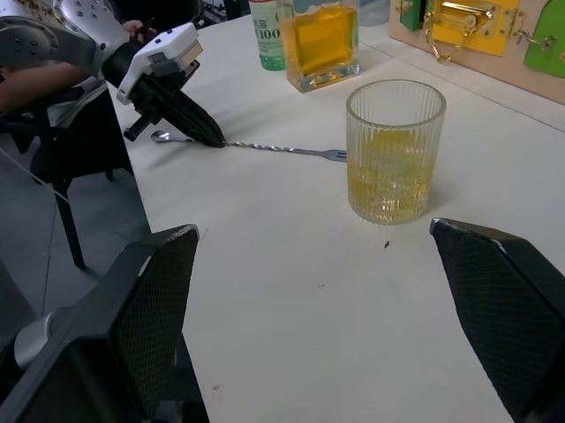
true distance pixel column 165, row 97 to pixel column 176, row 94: 1.3 cm
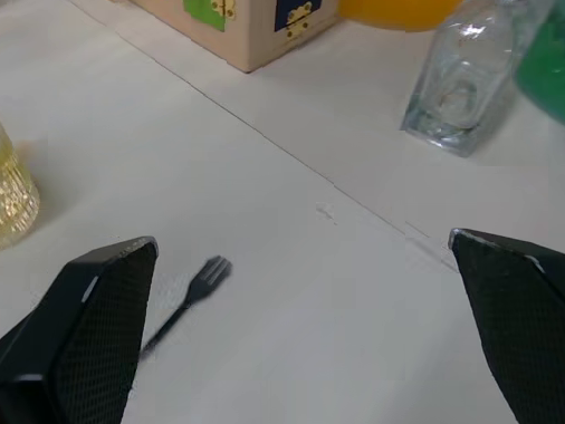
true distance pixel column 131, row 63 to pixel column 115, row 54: 2.1 cm
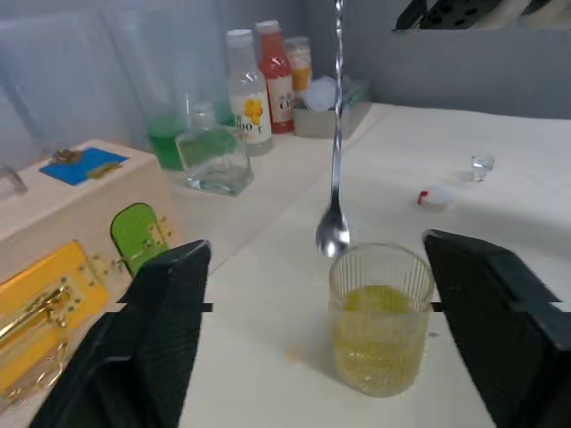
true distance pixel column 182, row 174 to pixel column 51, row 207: 30.0 cm
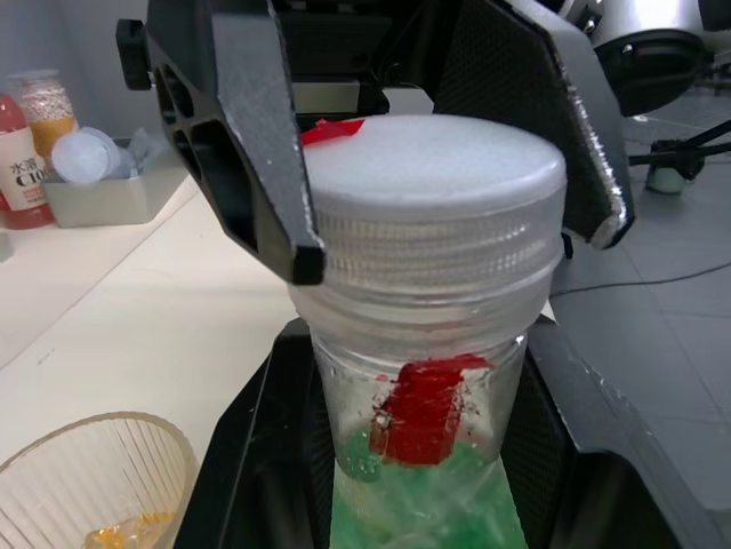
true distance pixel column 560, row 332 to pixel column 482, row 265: 2.7 cm
